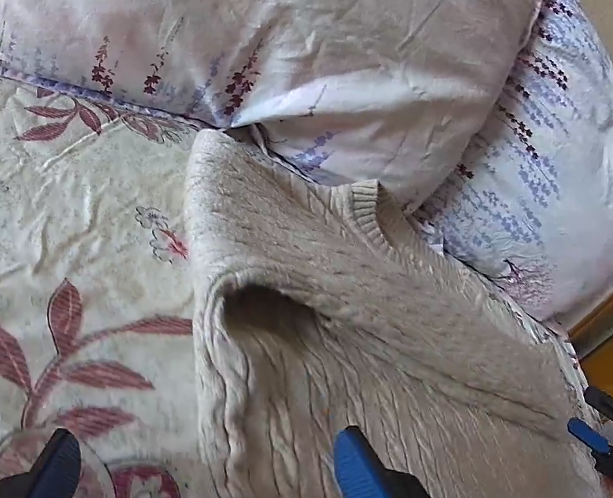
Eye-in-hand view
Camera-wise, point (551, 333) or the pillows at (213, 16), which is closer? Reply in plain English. Comparing point (551, 333) with the pillows at (213, 16), the nearer to the camera is the pillows at (213, 16).
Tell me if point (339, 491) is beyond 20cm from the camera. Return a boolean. False
